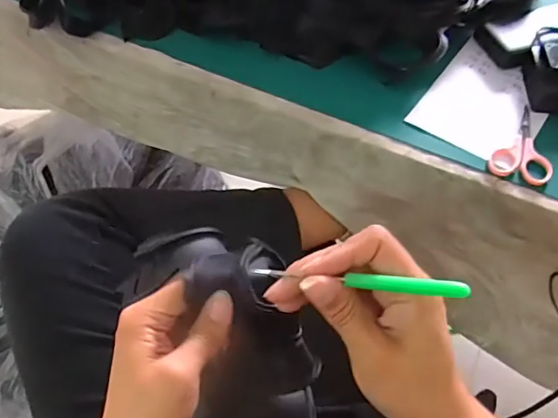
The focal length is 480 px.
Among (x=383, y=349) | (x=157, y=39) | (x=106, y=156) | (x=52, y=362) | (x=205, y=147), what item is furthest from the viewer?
(x=106, y=156)

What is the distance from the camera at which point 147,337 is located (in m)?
0.272

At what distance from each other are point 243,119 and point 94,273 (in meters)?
0.257

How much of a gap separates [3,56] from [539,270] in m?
0.844

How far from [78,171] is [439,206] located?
2.611ft

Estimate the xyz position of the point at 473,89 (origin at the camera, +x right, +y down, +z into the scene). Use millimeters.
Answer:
(231, -142, 583)

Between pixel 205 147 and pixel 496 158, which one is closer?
pixel 496 158

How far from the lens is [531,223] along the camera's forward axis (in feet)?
1.635

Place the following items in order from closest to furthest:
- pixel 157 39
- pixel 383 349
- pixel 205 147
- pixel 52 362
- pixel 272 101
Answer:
1. pixel 383 349
2. pixel 52 362
3. pixel 272 101
4. pixel 157 39
5. pixel 205 147

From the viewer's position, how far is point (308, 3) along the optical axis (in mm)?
597

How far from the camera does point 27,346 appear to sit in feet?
1.625

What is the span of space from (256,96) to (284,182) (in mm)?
158

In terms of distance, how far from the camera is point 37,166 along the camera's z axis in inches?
36.46

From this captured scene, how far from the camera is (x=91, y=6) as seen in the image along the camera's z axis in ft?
2.213

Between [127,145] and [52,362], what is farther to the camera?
[127,145]

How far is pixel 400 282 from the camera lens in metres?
0.259

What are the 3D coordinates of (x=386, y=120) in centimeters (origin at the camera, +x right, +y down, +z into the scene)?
(12.2, -10.1, 55.3)

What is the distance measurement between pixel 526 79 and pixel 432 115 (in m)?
0.126

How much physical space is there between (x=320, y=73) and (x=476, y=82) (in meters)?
0.186

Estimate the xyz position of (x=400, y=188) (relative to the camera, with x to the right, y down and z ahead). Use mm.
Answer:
(137, -23, 555)

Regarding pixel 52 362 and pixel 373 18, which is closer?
pixel 52 362

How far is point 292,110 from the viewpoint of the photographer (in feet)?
1.831

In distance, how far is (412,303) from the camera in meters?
0.260
